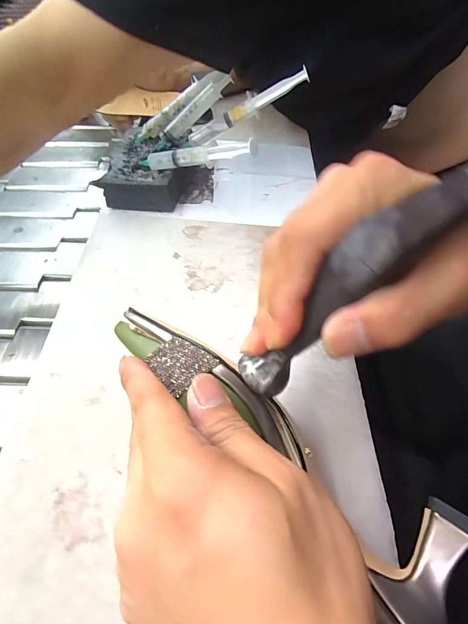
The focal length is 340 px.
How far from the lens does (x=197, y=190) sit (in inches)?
15.59

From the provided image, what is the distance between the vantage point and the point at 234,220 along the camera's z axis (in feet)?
1.219

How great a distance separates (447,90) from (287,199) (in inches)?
11.80

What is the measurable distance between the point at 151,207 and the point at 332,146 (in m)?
0.309

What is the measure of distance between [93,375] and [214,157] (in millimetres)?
226

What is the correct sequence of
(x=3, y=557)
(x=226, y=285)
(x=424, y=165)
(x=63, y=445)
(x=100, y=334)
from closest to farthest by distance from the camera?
(x=3, y=557), (x=63, y=445), (x=100, y=334), (x=226, y=285), (x=424, y=165)

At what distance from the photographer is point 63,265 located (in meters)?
0.405

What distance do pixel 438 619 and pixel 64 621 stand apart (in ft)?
0.589

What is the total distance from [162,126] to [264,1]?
15.7 cm

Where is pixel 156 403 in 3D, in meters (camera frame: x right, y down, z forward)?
(-0.033, 0.040, 0.146)

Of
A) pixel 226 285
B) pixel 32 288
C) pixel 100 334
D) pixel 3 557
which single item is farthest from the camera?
pixel 32 288

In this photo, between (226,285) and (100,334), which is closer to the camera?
(100,334)

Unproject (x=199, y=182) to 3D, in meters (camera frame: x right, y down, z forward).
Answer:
(-0.042, -0.156, 0.406)

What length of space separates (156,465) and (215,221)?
29.3cm

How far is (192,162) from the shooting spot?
1.104ft

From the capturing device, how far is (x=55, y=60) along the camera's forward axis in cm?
27.1

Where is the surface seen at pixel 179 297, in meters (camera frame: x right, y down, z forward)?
(-0.049, -0.013, 0.305)

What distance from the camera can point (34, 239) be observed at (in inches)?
17.03

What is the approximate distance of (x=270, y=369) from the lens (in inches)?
6.83

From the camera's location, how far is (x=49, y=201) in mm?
482

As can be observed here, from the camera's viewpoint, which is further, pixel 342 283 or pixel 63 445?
pixel 63 445

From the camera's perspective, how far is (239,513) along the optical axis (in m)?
0.105

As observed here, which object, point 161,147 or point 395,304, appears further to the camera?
point 161,147
